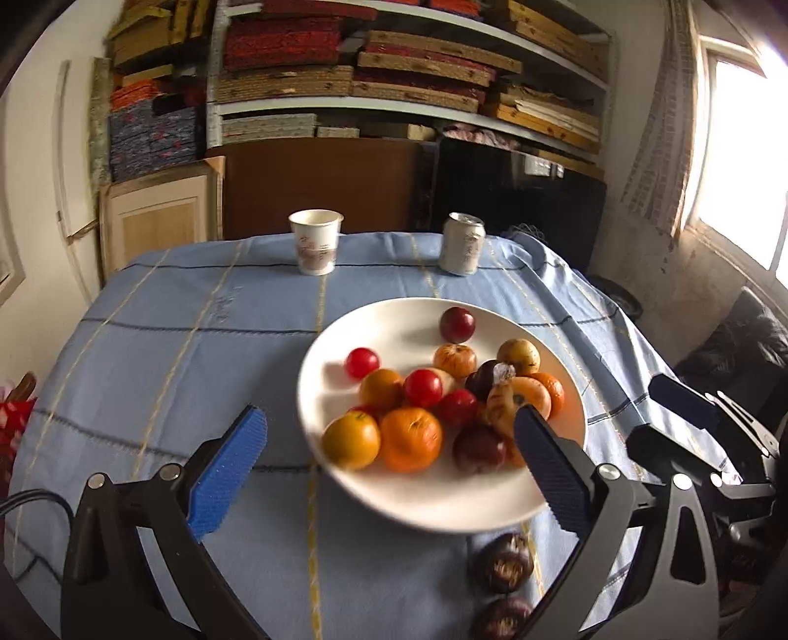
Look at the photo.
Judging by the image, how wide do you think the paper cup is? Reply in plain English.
Looks like 63 millimetres.

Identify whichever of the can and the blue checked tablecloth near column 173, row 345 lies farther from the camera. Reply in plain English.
I think the can.

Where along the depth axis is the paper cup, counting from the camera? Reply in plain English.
It's roughly 397 millimetres from the lens.

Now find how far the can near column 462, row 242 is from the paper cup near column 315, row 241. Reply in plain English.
It comes to 215 millimetres.

